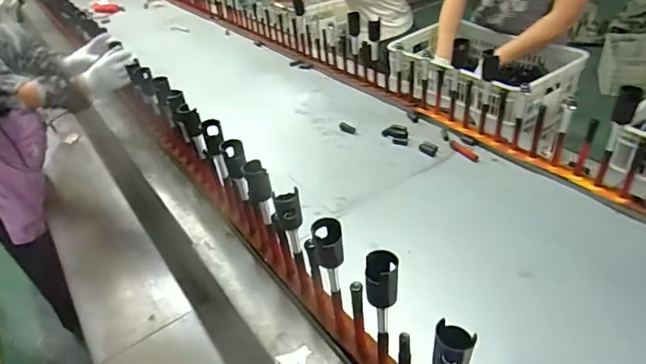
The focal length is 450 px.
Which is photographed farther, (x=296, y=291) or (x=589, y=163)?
(x=589, y=163)

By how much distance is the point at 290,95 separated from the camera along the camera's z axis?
175.4 centimetres

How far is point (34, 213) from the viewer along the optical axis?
1.561 metres

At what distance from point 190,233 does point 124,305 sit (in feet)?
1.030

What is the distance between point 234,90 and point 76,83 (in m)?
0.579

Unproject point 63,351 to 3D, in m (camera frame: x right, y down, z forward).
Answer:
(-1.190, 0.775, 2.056)

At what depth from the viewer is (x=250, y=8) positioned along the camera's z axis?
7.281 ft

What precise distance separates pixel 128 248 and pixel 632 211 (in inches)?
53.45

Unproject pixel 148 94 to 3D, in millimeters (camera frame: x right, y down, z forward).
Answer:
(-506, -254, 1304)

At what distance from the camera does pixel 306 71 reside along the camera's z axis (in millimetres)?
1942

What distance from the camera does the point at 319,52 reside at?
74.69 inches

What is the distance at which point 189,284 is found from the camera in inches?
46.86

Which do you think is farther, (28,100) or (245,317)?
(28,100)

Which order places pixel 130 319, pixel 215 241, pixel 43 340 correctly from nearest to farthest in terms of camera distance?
pixel 215 241 < pixel 130 319 < pixel 43 340

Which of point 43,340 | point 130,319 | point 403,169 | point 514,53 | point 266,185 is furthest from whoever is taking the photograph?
point 43,340

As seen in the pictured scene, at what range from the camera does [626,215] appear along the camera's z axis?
1072 millimetres

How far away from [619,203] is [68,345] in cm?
225.3

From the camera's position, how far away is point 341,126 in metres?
1.444

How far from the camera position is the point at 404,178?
1.227 meters

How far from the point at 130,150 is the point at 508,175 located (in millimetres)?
1133

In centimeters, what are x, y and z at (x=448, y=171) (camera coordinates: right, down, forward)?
(34.5, -2.8, 123.2)

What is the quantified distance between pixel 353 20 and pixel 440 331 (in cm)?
133.8

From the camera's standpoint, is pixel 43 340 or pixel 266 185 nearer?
pixel 266 185
